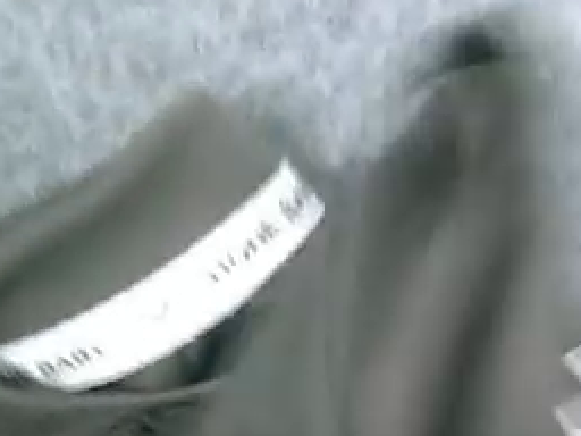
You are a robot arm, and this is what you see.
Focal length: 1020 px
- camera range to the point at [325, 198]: 0.172m
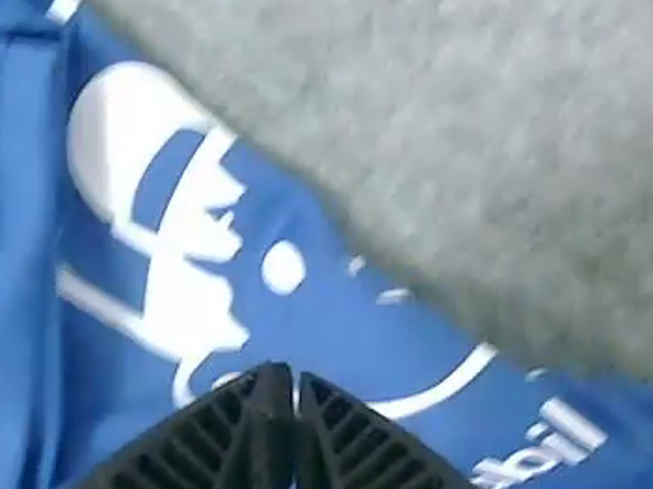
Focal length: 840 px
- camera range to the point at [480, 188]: 0.214m
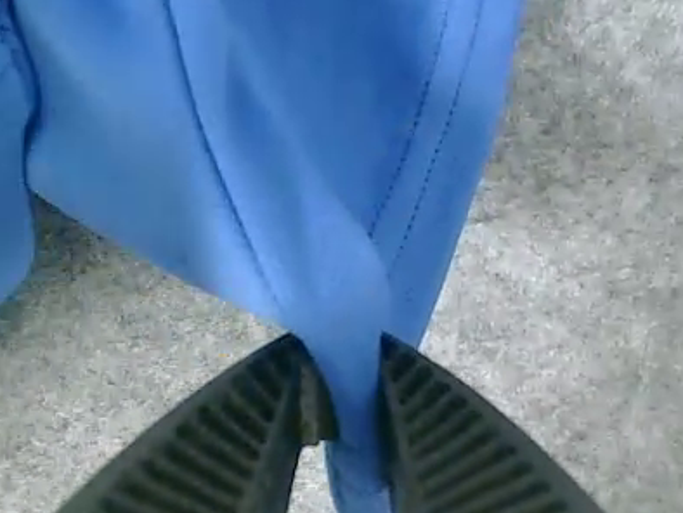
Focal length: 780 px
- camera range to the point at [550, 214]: 0.227m
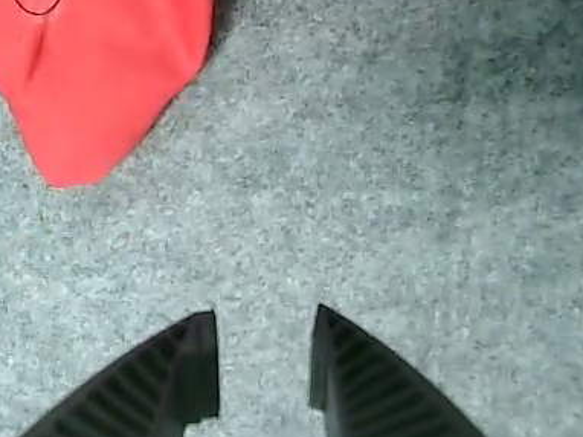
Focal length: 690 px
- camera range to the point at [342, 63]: 0.215m
